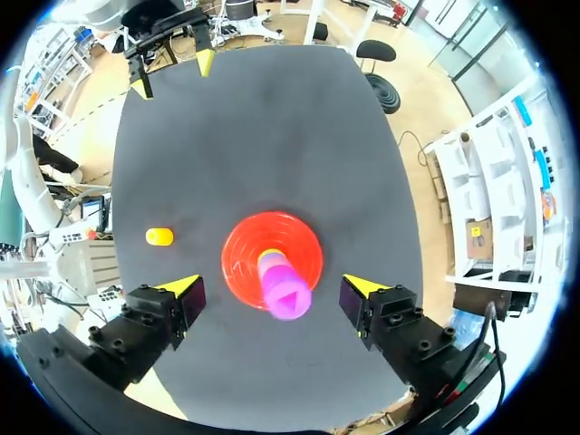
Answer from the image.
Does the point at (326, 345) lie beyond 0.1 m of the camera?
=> Yep.
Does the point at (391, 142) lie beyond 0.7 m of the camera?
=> Nope.
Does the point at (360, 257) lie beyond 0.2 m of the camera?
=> Yep.
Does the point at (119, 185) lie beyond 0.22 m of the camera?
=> Yep.
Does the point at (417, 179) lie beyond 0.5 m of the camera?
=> Yep.
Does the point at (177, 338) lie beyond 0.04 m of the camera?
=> Yep.
